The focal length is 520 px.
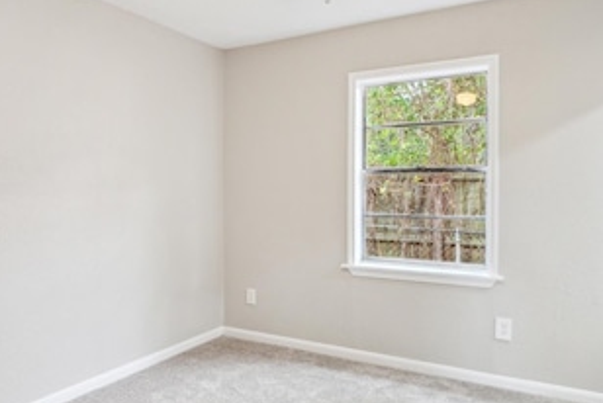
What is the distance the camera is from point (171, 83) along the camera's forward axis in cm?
378

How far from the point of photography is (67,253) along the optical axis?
9.75ft

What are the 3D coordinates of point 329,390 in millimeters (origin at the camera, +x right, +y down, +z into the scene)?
(157, 1172, 3276)

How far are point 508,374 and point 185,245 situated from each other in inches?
93.8

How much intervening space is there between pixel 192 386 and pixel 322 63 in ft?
8.13

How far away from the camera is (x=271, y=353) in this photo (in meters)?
3.96

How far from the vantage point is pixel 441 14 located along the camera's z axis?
139 inches

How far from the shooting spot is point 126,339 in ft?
11.2

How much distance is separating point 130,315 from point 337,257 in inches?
61.3

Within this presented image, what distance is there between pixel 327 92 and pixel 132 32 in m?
1.48

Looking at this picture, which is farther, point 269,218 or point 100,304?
point 269,218

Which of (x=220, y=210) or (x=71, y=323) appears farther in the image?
(x=220, y=210)

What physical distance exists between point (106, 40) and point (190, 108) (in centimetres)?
92

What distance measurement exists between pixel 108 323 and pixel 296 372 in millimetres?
1300

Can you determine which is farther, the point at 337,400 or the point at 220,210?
the point at 220,210

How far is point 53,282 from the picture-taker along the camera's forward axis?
2.89 meters

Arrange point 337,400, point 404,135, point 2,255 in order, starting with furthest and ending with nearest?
point 404,135 > point 337,400 > point 2,255

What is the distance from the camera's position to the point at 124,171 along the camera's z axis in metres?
3.38

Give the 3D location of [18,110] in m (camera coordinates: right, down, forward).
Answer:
(-1.54, -0.50, 2.66)

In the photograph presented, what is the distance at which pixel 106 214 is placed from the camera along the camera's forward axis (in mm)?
3252

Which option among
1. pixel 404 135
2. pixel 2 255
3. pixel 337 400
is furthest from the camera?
pixel 404 135

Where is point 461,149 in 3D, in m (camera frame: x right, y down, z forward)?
(1.06, -0.36, 3.60)

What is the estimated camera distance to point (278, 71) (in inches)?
162
